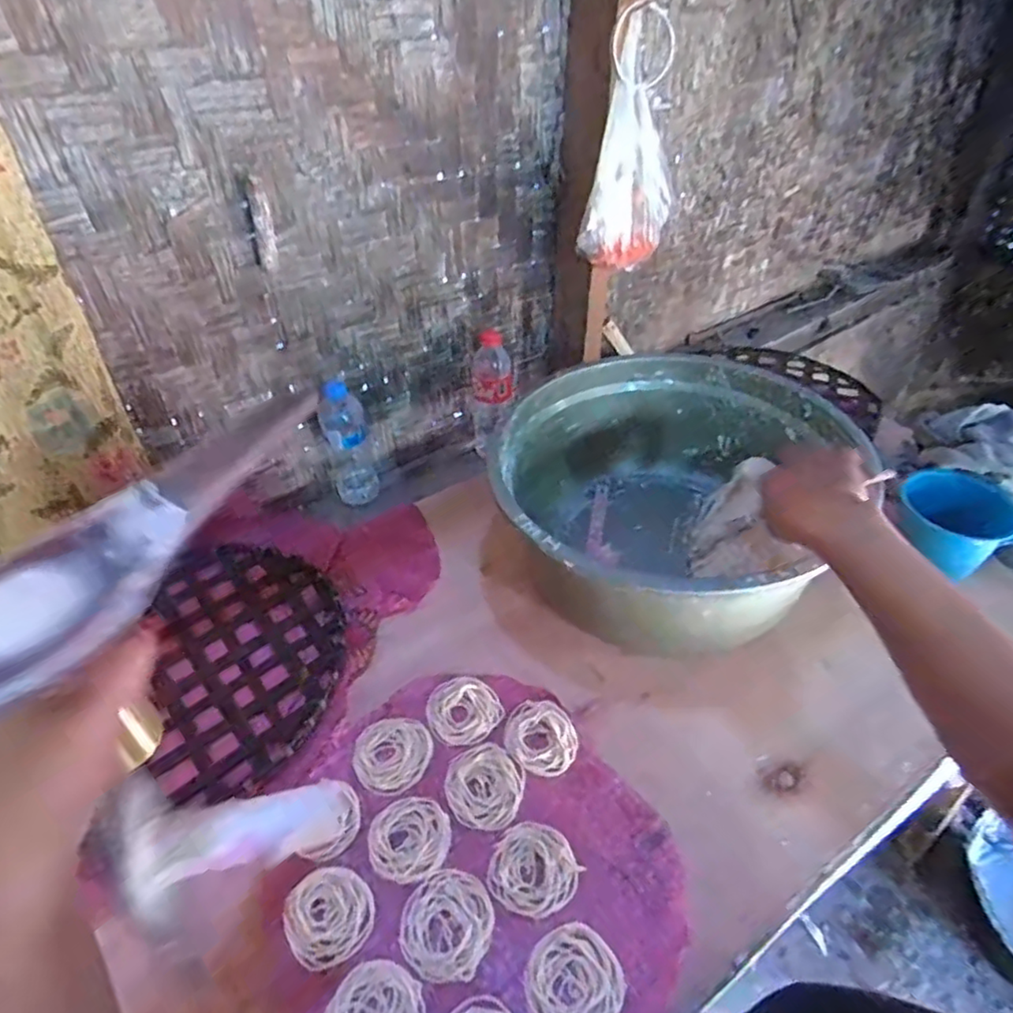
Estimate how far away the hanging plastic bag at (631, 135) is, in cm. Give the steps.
Edge pixels: (657, 3), (610, 270)
Real span ≈ 38.6 cm
Apparent span = √((657 - 610)² + (270 - 3)²) = 271 px
Focal length ≈ 630 px
Distance from the camera = focal length × real span / apparent span = 630 × 38.6 / 271 = 89.7 cm
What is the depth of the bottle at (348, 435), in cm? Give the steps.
Edge pixels: (331, 380), (364, 506)
Real span ≈ 20.9 cm
Apparent span = √((364 - 331)² + (506 - 380)²) = 130 px
Distance from the camera = focal length × real span / apparent span = 630 × 20.9 / 130 = 101.3 cm
